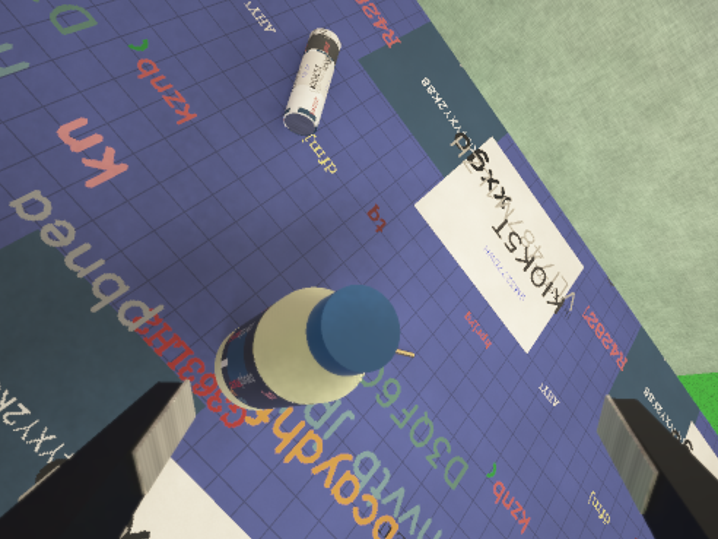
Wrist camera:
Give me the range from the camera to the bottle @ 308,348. 167 mm
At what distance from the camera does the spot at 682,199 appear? 690 mm
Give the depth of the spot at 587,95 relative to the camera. 700 mm
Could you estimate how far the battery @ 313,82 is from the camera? 304 mm
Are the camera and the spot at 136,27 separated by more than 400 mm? No
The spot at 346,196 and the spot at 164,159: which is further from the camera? The spot at 346,196
